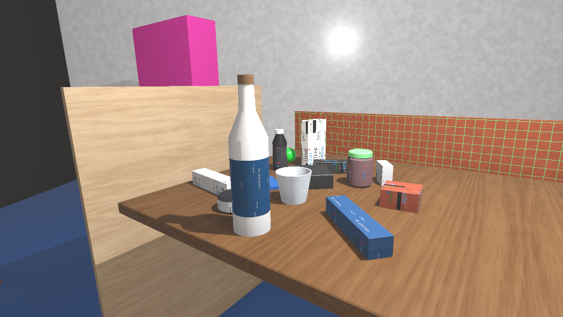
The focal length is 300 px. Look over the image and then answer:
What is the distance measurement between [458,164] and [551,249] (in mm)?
544

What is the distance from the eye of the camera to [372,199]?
0.751 meters

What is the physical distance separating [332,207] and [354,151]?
10.28 inches

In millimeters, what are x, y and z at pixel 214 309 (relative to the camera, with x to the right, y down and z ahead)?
(-305, 695, 1373)

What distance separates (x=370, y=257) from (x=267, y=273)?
0.555 feet

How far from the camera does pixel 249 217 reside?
1.850 feet

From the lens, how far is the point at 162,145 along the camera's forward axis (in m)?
1.060

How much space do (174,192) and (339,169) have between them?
20.10 inches

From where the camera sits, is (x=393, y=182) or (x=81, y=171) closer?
(x=393, y=182)

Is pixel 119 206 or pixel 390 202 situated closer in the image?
pixel 390 202

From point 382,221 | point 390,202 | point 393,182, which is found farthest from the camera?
point 393,182

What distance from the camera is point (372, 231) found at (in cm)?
50.1

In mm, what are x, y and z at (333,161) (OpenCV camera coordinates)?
(174, 9, 988)

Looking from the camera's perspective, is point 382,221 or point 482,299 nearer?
point 482,299

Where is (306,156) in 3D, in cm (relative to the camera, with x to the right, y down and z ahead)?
(8.9, -0.6, 103.5)

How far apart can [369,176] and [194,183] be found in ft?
1.671

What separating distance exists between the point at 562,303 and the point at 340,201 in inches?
14.18

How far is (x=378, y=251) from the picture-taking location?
48.7cm

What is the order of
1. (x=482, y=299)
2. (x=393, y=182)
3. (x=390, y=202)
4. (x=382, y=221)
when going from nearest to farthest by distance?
1. (x=482, y=299)
2. (x=382, y=221)
3. (x=390, y=202)
4. (x=393, y=182)

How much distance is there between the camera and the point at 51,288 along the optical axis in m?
1.628

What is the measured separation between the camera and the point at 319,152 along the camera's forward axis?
1066mm

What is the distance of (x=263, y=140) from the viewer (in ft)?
1.786

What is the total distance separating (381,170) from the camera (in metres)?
0.849
